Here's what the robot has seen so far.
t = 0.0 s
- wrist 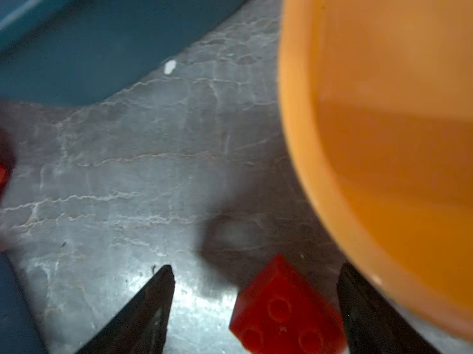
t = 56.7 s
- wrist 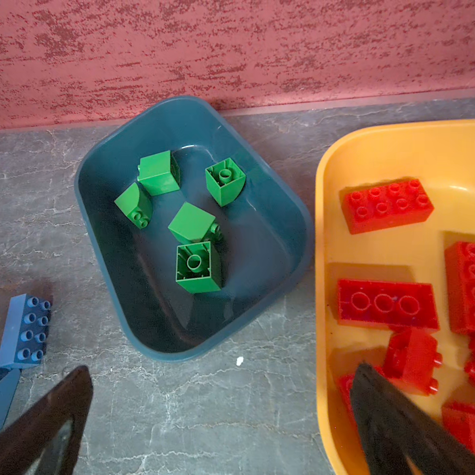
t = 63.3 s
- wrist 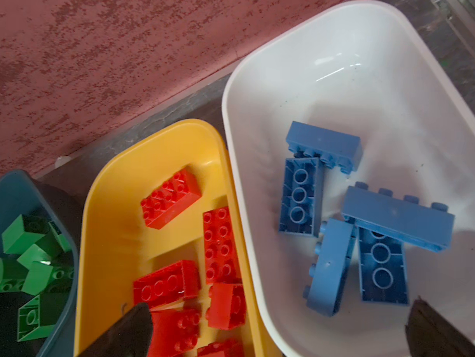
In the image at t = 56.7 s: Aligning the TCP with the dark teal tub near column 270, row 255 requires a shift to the right.
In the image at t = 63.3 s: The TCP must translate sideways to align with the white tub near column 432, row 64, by 4.3 inches to the right.
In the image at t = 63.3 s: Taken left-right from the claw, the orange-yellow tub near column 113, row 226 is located 6.7 inches to the left.
